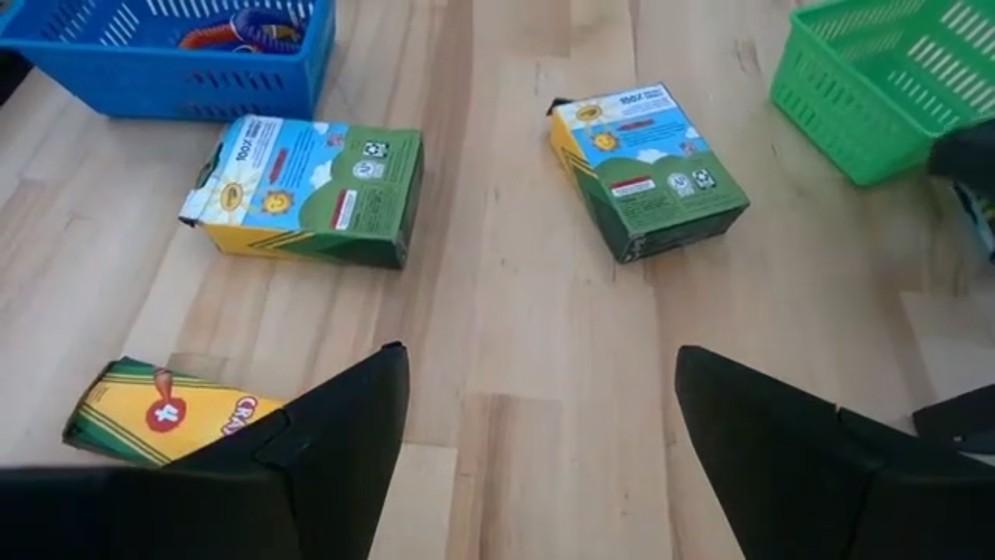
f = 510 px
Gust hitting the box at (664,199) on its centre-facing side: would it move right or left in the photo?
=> Right
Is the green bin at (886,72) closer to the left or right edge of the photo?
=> Right
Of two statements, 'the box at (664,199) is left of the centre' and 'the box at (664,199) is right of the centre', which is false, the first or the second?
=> The first
